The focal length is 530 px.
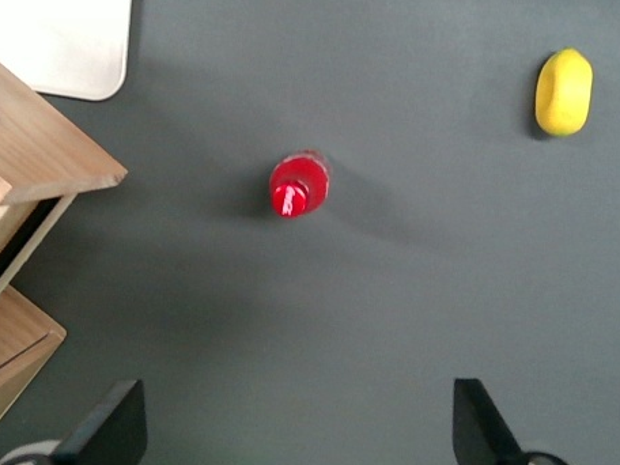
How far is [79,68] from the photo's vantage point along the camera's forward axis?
56.6cm

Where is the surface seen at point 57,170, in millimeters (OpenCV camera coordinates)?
(-161, -40, 336)

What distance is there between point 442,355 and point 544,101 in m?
0.305

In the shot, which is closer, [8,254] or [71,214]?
[8,254]

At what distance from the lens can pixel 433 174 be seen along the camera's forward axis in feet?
1.856

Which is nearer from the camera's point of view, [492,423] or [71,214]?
[492,423]

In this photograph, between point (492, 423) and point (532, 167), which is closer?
point (492, 423)

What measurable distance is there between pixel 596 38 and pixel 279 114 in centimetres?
34.0

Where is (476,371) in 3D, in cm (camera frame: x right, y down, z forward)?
(19.6, 16.4, 61.7)

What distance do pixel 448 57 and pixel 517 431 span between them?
1.466 feet

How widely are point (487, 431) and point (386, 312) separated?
0.502 meters

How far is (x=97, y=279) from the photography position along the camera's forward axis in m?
0.624

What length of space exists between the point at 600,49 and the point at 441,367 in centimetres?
39.0

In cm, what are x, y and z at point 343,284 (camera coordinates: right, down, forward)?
(3.8, 6.0, 60.3)

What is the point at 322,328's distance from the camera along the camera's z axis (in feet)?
2.025

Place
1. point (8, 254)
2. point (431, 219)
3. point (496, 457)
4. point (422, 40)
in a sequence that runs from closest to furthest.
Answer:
1. point (496, 457)
2. point (8, 254)
3. point (422, 40)
4. point (431, 219)

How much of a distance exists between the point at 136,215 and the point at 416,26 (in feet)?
1.217

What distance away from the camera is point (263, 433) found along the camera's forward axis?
656mm

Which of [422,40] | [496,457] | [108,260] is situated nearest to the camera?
[496,457]

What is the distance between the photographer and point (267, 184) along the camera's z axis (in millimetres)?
581

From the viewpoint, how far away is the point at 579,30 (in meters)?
0.521

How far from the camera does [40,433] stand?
0.678m

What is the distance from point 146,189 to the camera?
594mm
